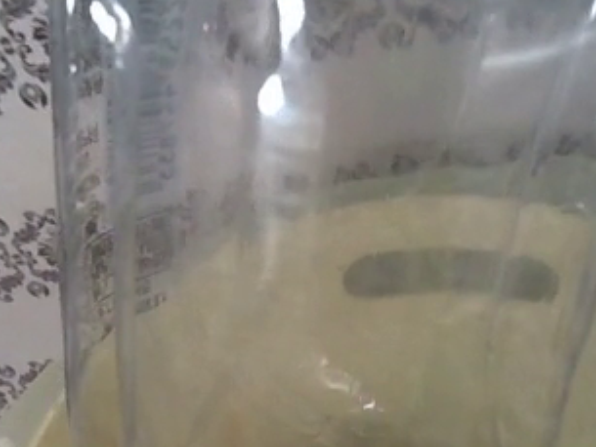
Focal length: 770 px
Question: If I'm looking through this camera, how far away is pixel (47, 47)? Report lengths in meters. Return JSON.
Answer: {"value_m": 0.377}

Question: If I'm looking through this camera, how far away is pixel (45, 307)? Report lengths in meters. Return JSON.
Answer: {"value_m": 0.501}

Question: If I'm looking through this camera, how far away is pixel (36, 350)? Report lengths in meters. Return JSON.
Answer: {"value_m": 0.531}

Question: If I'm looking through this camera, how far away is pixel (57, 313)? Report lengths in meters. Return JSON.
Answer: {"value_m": 0.506}

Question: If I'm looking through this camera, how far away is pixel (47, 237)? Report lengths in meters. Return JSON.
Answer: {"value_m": 0.460}

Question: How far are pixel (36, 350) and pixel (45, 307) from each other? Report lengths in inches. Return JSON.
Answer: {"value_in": 1.9}

